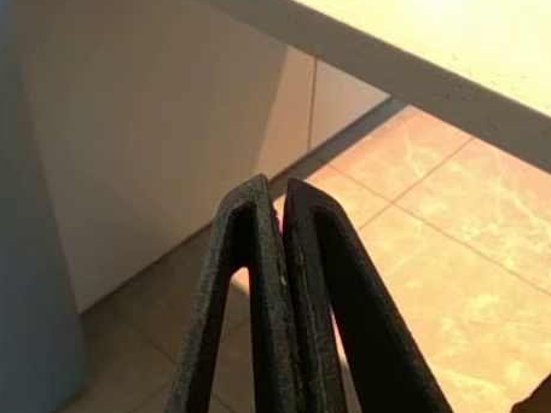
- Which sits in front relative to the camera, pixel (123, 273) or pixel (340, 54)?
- pixel (340, 54)
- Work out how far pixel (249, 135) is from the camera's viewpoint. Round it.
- 1.4 meters
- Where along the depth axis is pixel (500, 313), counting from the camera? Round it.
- 1.5 meters
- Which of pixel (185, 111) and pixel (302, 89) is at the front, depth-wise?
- pixel (185, 111)
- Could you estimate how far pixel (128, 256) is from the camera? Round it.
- 1.3 meters
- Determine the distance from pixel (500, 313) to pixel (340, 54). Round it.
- 1.0 meters
